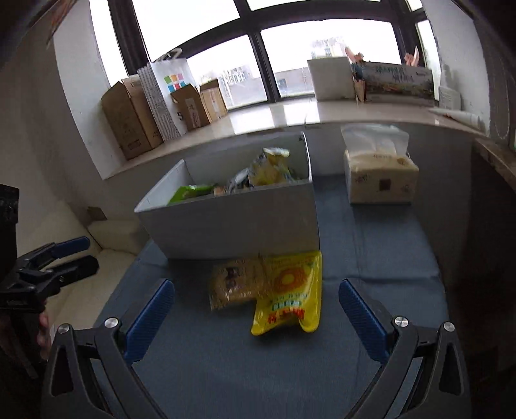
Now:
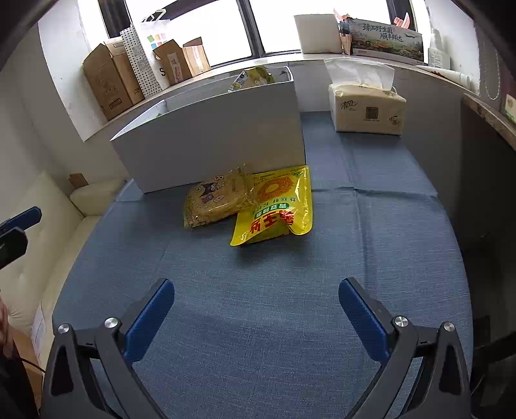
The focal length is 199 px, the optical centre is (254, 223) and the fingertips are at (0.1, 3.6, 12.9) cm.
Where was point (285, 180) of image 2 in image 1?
[299, 270]
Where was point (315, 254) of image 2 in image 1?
[321, 343]
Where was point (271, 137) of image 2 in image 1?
[288, 229]
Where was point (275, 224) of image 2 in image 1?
[289, 319]
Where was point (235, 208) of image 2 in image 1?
[255, 297]
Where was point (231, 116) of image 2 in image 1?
[253, 211]
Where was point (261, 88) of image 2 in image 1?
[280, 189]
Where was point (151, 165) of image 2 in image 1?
[175, 240]
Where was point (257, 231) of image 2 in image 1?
[273, 323]
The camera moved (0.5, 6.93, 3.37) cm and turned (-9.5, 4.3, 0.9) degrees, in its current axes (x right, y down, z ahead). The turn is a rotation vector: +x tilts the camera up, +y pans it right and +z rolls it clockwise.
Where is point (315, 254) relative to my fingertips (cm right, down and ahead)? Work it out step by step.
In image 1: (321, 343)
Lens distortion: too large to triangulate
Depth by eye ≈ 17.2 cm
Right of the camera ≈ 5.5 cm
Down from the camera ≈ 2.9 cm
Offset = (right, down, depth) - fingertips = (5.5, 2.9, 17.2) - (0.1, 3.6, 12.9) = (5.4, -0.7, 4.3) cm
Between the fingers? no
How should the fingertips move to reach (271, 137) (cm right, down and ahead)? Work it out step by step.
In image 1: (288, 229)
Lens distortion: too large to triangulate
Depth by eye ≈ 22.6 cm
Right of the camera ≈ 2.1 cm
Down from the camera ≈ -10.5 cm
Offset = (right, down, depth) - fingertips = (2.1, -10.5, 22.6) - (0.1, 3.6, 12.9) = (2.0, -14.1, 9.7) cm
Between the fingers? no
